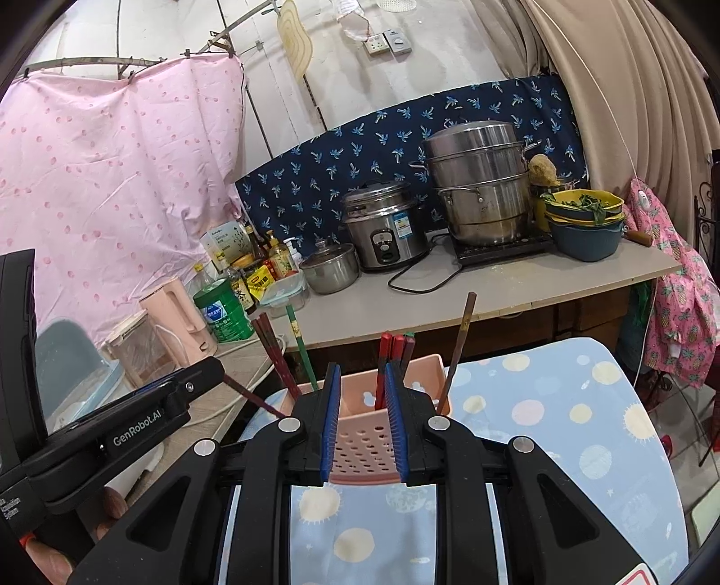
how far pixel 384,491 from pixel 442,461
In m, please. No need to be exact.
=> 0.31 m
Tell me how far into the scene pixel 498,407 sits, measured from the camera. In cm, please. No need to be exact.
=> 35 cm
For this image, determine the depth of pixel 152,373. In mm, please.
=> 572 mm
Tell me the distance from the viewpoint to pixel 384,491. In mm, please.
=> 298 mm
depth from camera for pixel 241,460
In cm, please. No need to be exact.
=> 7 cm
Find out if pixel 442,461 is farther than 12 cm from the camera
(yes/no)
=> No
